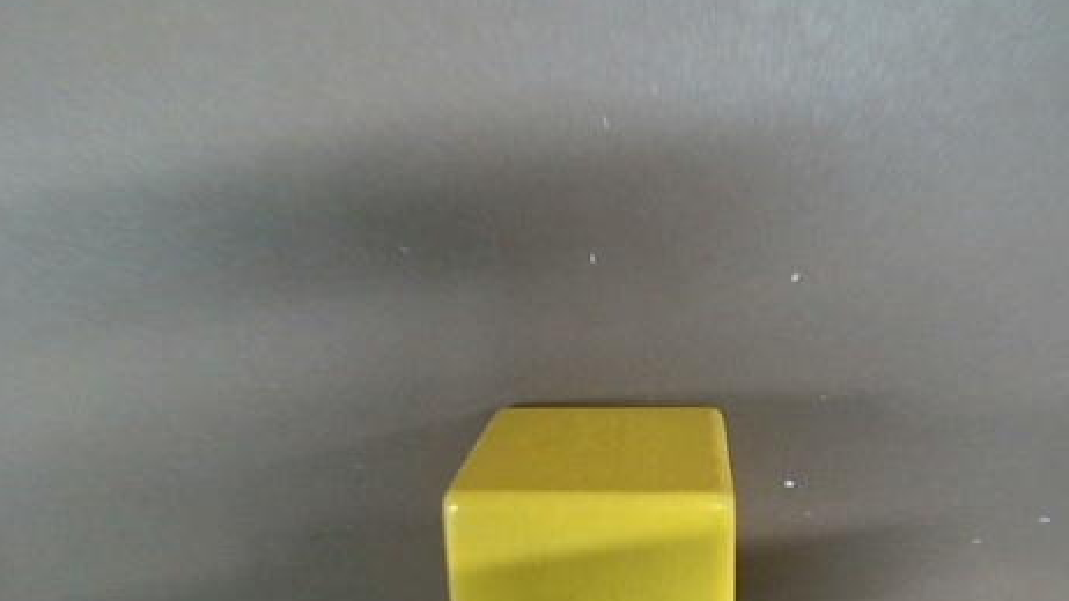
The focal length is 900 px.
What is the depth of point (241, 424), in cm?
20.0
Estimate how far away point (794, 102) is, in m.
0.181
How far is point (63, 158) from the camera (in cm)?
18.5
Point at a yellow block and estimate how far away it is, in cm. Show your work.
Location: (586, 514)
Edges: (450, 575), (732, 575)
Apparent span = 732 - 450 = 282 px
Actual span ≈ 5.0 cm
Depth = focal length · actual span / apparent span = 900 · 5.0 / 282 = 16.0 cm
